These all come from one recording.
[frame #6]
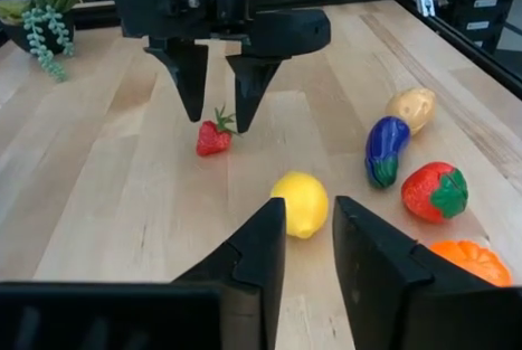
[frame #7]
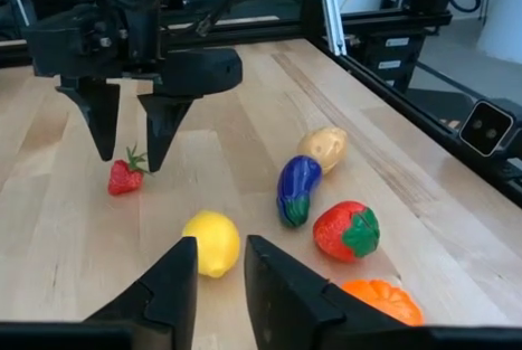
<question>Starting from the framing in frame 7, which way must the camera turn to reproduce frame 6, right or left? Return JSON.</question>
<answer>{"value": "left"}</answer>
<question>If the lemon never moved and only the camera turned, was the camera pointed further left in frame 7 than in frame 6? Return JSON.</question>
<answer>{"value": "no"}</answer>
